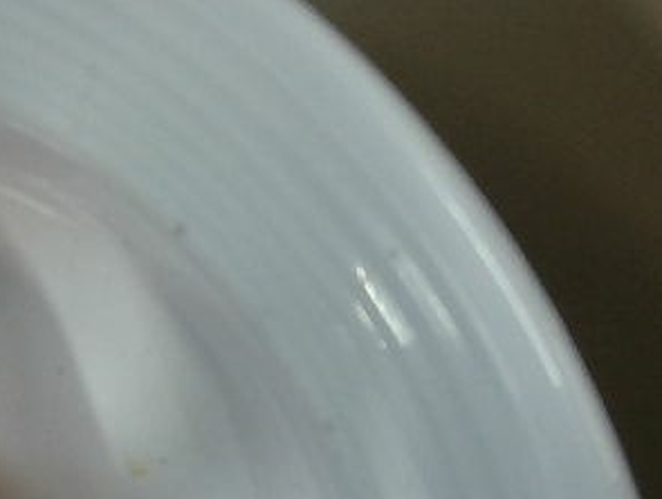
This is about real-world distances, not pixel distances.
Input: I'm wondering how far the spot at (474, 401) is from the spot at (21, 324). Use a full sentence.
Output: The spot at (474, 401) lies at a distance from the spot at (21, 324) of about 0.073 metres.
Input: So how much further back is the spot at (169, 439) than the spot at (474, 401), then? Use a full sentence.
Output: Along the viewing axis, the spot at (169, 439) lies beyond the spot at (474, 401) by 0.038 metres.
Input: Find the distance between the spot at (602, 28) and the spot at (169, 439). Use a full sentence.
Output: A string stretched from the spot at (602, 28) to the spot at (169, 439) would measure 0.077 metres.
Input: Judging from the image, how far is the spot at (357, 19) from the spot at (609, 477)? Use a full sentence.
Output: The vector from the spot at (357, 19) to the spot at (609, 477) has a length of 0.065 metres.
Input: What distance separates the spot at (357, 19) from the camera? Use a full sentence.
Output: The estimated depth of the spot at (357, 19) from the camera is 0.135 metres.
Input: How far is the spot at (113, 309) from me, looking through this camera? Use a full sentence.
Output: The spot at (113, 309) is at a depth of 0.140 metres.
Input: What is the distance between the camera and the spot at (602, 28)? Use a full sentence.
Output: The camera is separated from the spot at (602, 28) by 0.126 metres.
